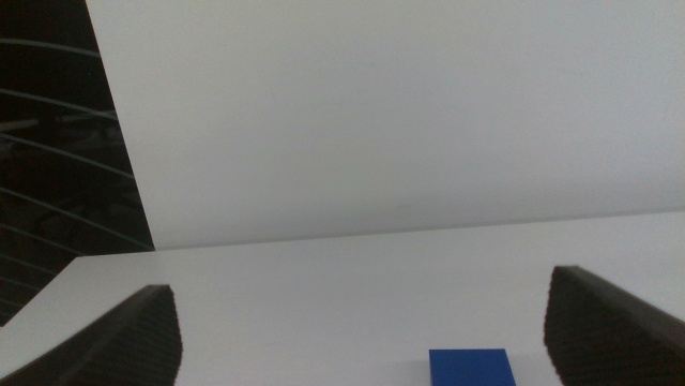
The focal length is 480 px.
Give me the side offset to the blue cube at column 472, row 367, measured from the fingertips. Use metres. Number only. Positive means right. 0.081
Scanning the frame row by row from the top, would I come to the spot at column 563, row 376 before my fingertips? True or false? False.
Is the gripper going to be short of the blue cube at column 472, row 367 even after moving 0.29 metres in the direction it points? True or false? False.
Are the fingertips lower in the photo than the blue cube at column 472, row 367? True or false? False.
